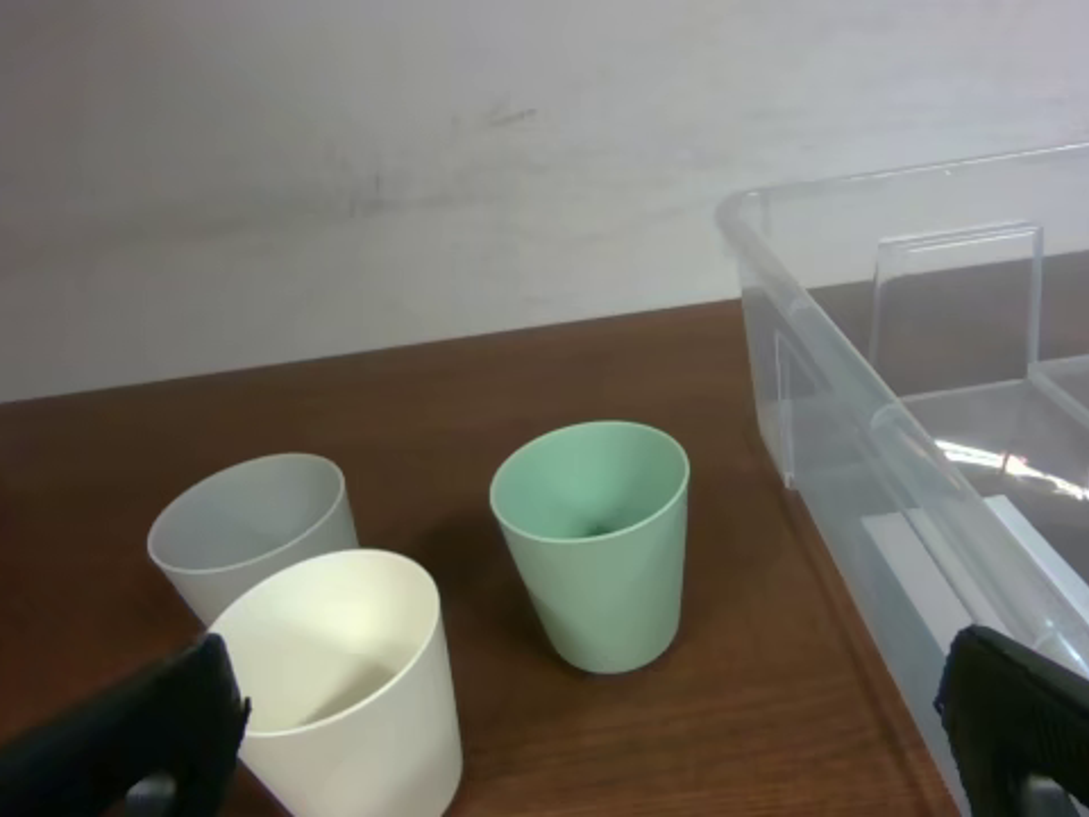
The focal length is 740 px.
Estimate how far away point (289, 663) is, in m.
0.27
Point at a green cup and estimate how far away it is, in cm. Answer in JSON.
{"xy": [588, 489], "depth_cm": 32.6}
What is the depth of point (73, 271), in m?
0.60
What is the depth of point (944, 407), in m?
0.44
